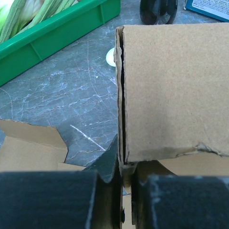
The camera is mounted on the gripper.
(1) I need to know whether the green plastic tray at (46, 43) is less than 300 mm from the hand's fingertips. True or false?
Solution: true
